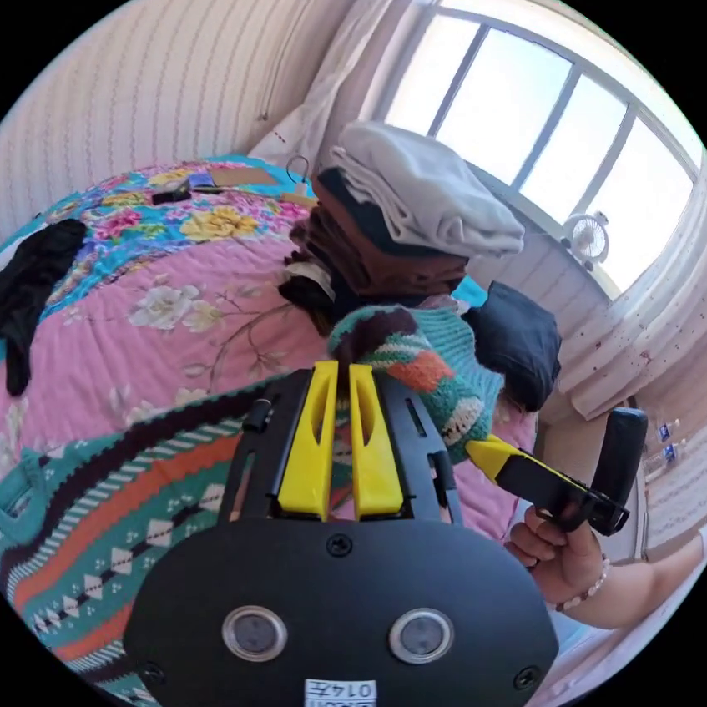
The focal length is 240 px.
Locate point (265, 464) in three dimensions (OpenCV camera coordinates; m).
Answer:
(-0.028, 0.035, 0.067)

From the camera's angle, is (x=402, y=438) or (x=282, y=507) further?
(x=402, y=438)

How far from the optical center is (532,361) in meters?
0.345

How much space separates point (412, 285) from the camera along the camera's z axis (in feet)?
1.058

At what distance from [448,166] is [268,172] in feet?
3.023

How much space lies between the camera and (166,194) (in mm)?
458

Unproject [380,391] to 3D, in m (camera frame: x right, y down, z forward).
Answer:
(0.012, 0.017, 0.101)

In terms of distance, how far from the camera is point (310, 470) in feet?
0.222

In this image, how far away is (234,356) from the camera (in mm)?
287

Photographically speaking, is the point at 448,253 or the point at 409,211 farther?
the point at 448,253

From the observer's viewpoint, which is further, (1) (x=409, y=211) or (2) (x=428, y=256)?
(2) (x=428, y=256)

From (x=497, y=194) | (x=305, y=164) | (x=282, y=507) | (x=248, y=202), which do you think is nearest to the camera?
(x=282, y=507)

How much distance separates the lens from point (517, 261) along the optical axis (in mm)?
955

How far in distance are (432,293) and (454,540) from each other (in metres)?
0.384

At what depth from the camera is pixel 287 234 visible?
531mm

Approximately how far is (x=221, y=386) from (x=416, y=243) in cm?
29.4

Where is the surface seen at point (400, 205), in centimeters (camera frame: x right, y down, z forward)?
(5.4, -16.8, 23.6)

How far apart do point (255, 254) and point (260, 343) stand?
23.3cm

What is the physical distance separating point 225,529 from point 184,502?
0.639 feet

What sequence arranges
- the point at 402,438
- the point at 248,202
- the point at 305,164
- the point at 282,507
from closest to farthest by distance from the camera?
the point at 282,507, the point at 402,438, the point at 248,202, the point at 305,164

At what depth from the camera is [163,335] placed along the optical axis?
26.1 cm

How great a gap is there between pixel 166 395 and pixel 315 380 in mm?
241

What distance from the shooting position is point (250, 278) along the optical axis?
15.00 inches
